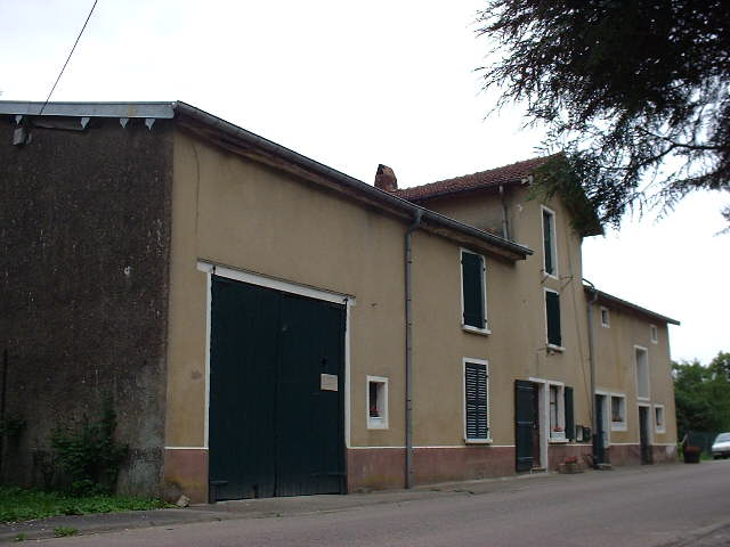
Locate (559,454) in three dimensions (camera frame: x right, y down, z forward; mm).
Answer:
(5318, 4944, 23812)

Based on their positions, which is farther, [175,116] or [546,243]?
[546,243]

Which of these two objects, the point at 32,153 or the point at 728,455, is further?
the point at 728,455

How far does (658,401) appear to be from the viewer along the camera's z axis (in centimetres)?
3241

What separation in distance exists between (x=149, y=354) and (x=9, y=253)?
151 inches

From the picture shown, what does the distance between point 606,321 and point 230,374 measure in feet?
60.6

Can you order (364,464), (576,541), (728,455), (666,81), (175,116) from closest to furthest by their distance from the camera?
1. (666,81)
2. (576,541)
3. (175,116)
4. (364,464)
5. (728,455)

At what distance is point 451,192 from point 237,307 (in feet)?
37.2

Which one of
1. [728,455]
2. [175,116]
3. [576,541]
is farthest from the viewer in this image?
[728,455]

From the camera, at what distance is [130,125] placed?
13.3 m

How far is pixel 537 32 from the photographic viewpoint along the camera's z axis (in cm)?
708

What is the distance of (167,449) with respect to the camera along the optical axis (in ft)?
39.1

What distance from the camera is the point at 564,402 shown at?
80.0ft

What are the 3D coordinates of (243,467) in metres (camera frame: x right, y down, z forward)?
(-1.86, 2.98, 13.32)

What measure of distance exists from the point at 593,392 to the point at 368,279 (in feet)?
40.5

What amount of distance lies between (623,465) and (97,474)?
20.4 metres

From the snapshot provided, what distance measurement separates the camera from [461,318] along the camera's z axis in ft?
64.1

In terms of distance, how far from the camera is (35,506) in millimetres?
10992

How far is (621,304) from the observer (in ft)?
97.5

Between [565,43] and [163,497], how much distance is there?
318 inches

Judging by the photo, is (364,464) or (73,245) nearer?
(73,245)

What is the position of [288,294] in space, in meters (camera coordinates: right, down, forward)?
(-1.30, 0.35, 14.65)

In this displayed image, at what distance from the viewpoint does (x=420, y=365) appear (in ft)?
58.9
